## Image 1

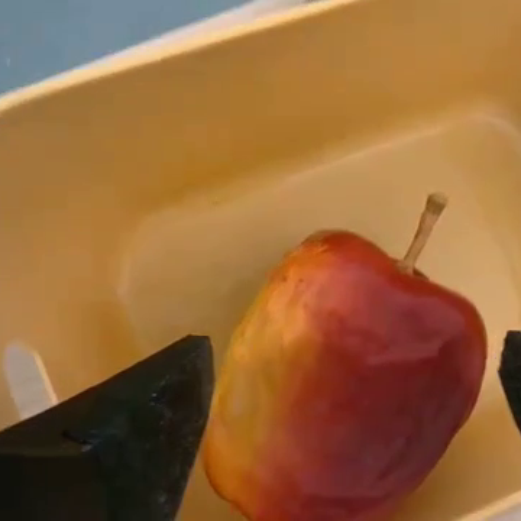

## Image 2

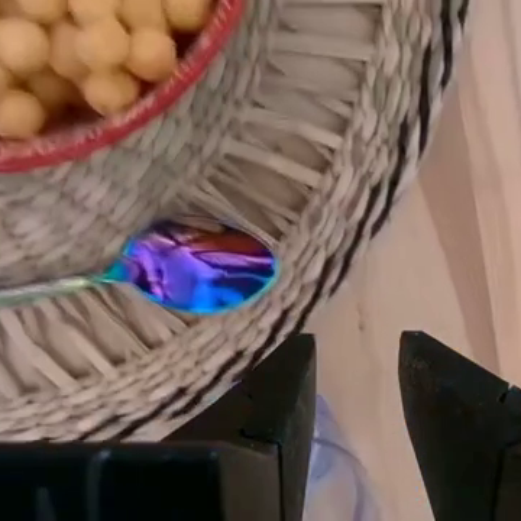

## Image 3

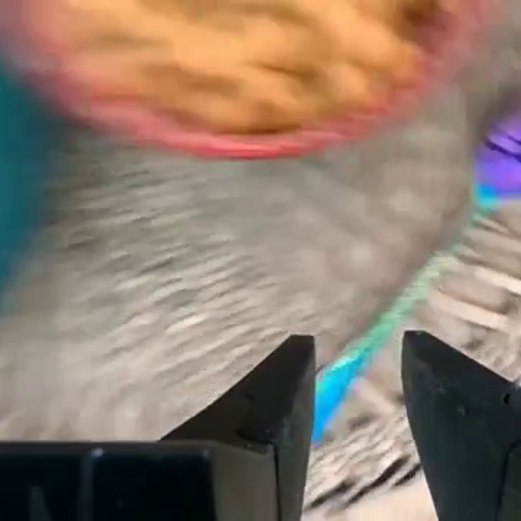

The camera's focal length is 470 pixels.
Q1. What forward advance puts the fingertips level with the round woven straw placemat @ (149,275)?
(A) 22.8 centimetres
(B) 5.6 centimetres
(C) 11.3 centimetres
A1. B

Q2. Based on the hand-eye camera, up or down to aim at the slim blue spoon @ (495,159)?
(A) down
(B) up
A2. B

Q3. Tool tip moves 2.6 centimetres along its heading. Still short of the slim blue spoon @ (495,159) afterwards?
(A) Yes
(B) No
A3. A

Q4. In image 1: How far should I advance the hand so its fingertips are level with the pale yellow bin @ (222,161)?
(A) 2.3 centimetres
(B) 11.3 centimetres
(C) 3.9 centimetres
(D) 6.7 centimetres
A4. D

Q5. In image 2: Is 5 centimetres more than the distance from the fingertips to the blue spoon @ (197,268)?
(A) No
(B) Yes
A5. A

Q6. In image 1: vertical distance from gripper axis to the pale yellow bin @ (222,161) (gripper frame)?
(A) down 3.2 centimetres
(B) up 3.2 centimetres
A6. B

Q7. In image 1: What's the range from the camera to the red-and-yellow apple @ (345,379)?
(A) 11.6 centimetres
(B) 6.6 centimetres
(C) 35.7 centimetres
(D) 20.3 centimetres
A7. A

